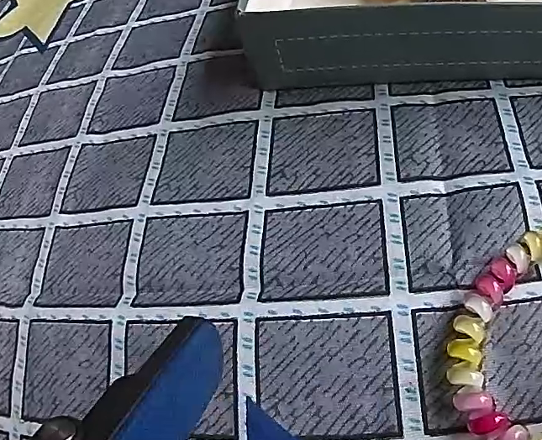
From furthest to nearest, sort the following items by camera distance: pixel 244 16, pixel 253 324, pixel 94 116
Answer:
pixel 94 116
pixel 244 16
pixel 253 324

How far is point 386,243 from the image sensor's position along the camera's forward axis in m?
0.15

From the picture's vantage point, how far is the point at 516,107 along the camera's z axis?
0.16 metres

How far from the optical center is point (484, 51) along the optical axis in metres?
0.16

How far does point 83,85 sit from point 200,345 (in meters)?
0.17

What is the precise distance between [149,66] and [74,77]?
45 mm

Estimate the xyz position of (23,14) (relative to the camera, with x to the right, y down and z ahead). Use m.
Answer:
(-0.178, -0.128, 0.306)

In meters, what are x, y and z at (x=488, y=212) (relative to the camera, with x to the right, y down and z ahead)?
(0.064, -0.002, 0.143)

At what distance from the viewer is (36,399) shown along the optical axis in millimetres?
154

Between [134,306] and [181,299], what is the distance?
0.02 metres

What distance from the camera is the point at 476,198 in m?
0.15

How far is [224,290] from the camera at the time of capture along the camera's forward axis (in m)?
0.16

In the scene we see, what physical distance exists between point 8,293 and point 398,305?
0.14 metres

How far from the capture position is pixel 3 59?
279 mm

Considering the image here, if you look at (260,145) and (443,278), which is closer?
(443,278)

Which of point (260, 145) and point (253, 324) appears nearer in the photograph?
point (253, 324)

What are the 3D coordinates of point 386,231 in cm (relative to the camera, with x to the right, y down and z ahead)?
(3.4, 0.3, 15.1)

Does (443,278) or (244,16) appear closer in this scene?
(443,278)

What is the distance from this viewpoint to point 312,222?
0.526ft

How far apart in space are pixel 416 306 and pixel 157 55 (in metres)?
0.17

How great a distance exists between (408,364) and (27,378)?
126 mm

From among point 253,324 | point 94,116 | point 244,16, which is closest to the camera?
point 253,324

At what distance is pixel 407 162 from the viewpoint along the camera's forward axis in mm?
161
